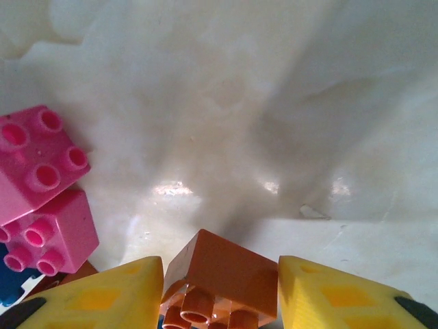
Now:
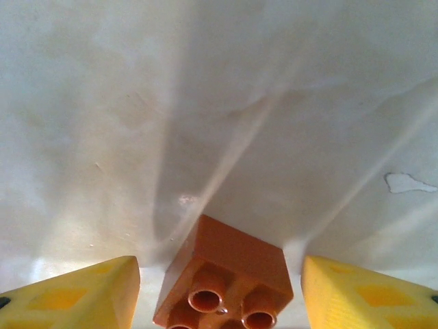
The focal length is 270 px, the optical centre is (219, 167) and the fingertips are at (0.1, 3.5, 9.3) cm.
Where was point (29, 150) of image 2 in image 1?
[141, 125]
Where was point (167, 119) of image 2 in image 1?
[254, 101]
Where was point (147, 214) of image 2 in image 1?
[227, 182]
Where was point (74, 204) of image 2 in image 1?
[169, 170]
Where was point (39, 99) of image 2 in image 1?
[153, 85]
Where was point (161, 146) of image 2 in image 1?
[246, 124]
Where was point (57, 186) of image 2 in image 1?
[158, 155]
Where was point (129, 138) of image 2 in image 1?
[220, 117]
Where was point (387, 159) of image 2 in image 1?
out of view
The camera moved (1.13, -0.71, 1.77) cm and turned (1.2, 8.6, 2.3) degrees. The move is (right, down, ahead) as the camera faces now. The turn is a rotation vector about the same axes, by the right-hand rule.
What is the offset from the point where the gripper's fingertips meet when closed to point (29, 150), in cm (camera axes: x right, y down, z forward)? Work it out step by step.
Match in image 1: (141, 125)
Lens distortion: small
Without the rotation = (141, 125) rotated by (-1.2, -8.6, -2.3) degrees = (93, 133)
Parallax in x = 93 - 29 = 64 px
Pixels from centre = 93 - 219 = -126 px
Depth = (focal length * move right - pixels from centre * move ahead) / parallax = (270 * 1.13 - (-126) * 1.77) / 64 = (305.1 - (-223.02)) / 64 = 528.12 / 64 = 8.3 cm
Right of the camera = (x - centre x) * depth / focal length = (29 - 219) * 8.3 / 270 = -5.8 cm
Down from the camera = (y - centre y) * depth / focal length = (150 - 167) * 8.3 / 270 = -0.5 cm
Offset = (right, down, depth) - fingertips = (-5.8, -0.5, 8.3) - (0.1, 3.5, 9.3) = (-5.9, -4.0, -1.0) cm
Between the fingers? no
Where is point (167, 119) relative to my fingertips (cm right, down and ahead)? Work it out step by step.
Match in image 1: (254, 101)
Lens distortion: small
Without the rotation = (254, 101) rotated by (-1.2, -8.6, -2.3) degrees = (211, 107)
Parallax in x = 211 - 167 = 44 px
Pixels from centre = 211 - 219 = -8 px
Depth = (focal length * move right - pixels from centre * move ahead) / parallax = (270 * 1.13 - (-8) * 1.77) / 44 = (305.1 - (-14.16)) / 44 = 319.26 / 44 = 7.3 cm
Right of the camera = (x - centre x) * depth / focal length = (167 - 219) * 7.3 / 270 = -1.4 cm
Down from the camera = (y - centre y) * depth / focal length = (119 - 167) * 7.3 / 270 = -1.3 cm
Offset = (right, down, depth) - fingertips = (-1.4, -1.3, 7.3) - (0.1, 3.5, 9.3) = (-1.5, -4.8, -2.0) cm
Between the fingers? no
